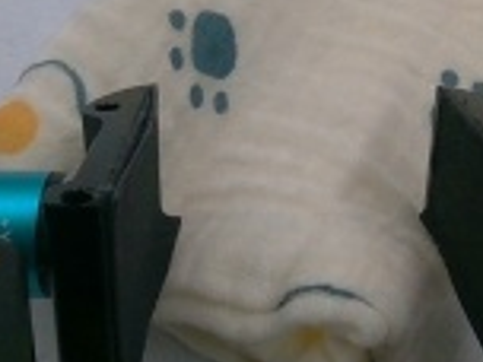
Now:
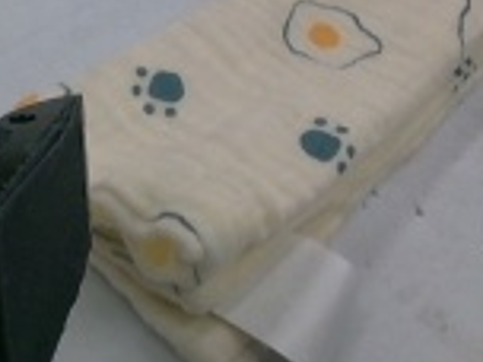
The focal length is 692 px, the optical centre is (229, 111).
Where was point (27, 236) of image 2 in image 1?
on the gripper
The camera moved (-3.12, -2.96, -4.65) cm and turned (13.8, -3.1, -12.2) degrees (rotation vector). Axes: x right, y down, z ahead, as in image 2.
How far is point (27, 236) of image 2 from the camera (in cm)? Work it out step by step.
Same point in image 1: it moves with the camera, so can't triangulate
Estimated depth: about 8.0 cm
